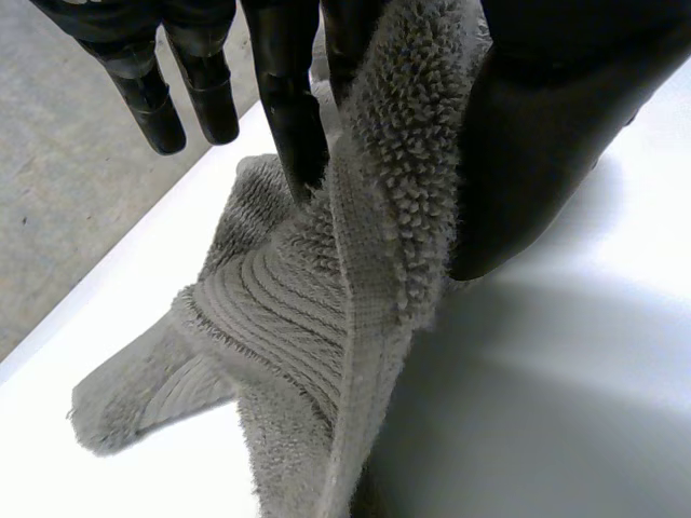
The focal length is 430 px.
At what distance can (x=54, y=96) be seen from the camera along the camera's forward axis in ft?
1.791

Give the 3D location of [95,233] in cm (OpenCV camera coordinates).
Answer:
(-35.3, -4.1, 59.1)

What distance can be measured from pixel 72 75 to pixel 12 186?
0.165 meters

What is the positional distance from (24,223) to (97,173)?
11.1cm

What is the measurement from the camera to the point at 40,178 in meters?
0.547

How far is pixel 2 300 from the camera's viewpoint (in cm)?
53.7

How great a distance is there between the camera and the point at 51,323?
1.712 ft

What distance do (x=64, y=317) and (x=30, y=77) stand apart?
0.307 metres

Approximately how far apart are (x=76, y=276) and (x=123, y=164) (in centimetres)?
17.1

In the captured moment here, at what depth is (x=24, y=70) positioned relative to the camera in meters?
0.525

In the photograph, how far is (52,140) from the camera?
1.803 ft

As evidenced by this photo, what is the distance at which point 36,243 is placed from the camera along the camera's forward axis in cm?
55.1

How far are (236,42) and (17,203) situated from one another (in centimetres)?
39.8

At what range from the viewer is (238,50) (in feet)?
2.241

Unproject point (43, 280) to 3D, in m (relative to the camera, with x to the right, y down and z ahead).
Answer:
(-0.405, 0.023, 0.562)

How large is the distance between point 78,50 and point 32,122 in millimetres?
113

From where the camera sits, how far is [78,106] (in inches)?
22.13

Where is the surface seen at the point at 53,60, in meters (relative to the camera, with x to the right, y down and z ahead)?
(-0.377, -0.260, 0.541)
